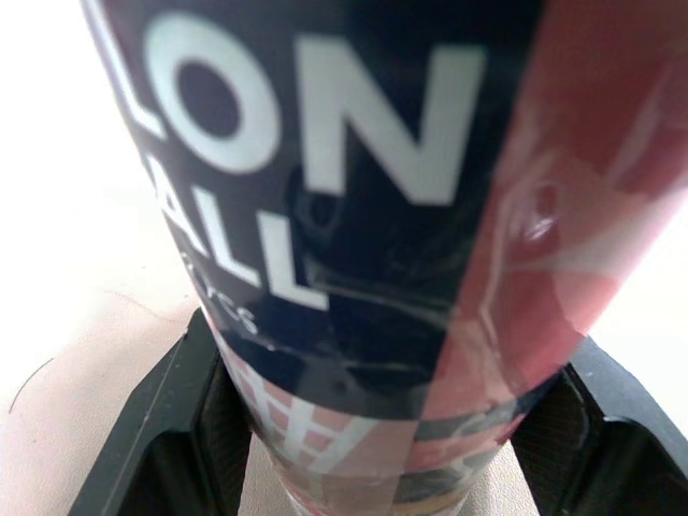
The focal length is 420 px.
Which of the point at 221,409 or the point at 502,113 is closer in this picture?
the point at 502,113

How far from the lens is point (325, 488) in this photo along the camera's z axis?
6.7 centimetres

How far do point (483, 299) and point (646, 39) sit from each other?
0.029 m

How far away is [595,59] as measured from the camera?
35mm

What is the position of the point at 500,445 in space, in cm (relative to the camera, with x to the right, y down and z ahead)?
(2.5, 3.1, 6.9)

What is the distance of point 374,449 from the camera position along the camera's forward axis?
59 mm

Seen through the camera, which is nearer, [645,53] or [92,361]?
[645,53]

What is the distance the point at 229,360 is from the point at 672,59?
61 millimetres

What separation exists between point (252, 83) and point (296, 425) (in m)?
0.045

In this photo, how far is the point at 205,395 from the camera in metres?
0.062

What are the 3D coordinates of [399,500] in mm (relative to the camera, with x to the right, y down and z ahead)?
(9, 39, 66)

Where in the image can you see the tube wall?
[354, 248]

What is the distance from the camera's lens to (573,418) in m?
0.062

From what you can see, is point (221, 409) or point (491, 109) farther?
point (221, 409)

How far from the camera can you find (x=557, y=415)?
0.066m

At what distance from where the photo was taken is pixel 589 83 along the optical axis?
3.6 centimetres

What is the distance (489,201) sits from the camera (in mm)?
42

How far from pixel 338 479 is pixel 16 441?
0.268 ft
